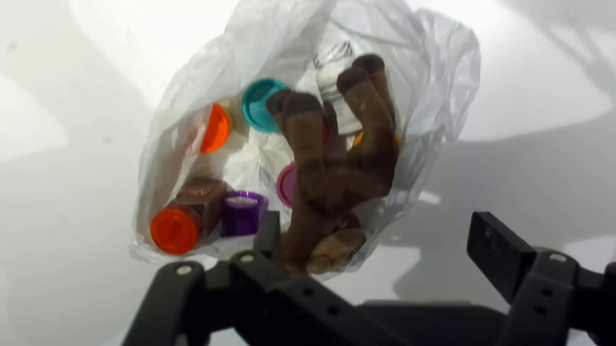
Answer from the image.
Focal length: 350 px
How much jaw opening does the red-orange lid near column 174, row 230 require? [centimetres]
4.5 centimetres

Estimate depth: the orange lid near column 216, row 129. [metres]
0.345 metres

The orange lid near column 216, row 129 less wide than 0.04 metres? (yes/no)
yes

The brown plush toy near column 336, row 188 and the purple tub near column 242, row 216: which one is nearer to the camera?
the brown plush toy

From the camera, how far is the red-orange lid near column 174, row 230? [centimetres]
31.5 centimetres

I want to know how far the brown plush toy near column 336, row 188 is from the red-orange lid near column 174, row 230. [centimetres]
15.4 centimetres

